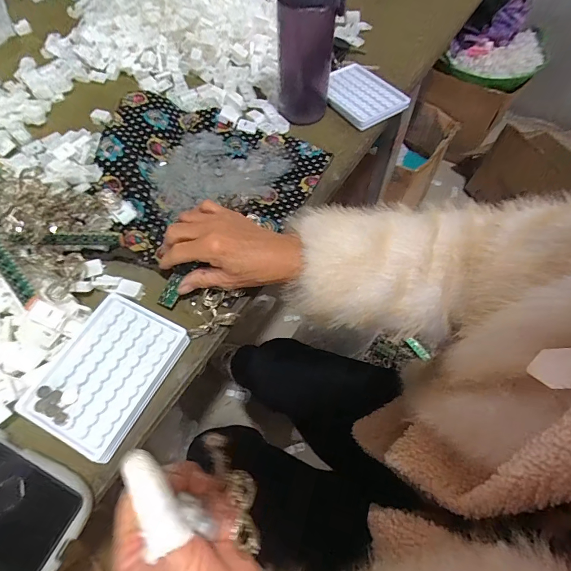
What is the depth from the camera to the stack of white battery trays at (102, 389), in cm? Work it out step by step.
Edges: (146, 308), (57, 439)
Actual span parallel to the image plane ≈ 15.0 cm
Span in pixels = √((146 - 57)² + (439 - 308)²) = 158 px
Focal length ≈ 370 px
Depth = focal length · actual span / span in pixels = 370 · 15.0 / 158 = 35.1 cm
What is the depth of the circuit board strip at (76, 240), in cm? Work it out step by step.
Edges: (43, 238), (119, 240)
Actual span parallel to the image plane ≈ 8.4 cm
Span in pixels = √((119 - 43)² + (240 - 238)²) = 76 px
Depth = focal length · actual span / span in pixels = 370 · 8.4 / 76 = 40.9 cm
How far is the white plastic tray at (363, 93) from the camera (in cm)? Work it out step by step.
Edges: (330, 72), (395, 115)
Actual span parallel to the image plane ≈ 12.0 cm
Span in pixels = √((395 - 330)² + (115 - 72)²) = 78 px
Depth = focal length · actual span / span in pixels = 370 · 12.0 / 78 = 56.9 cm
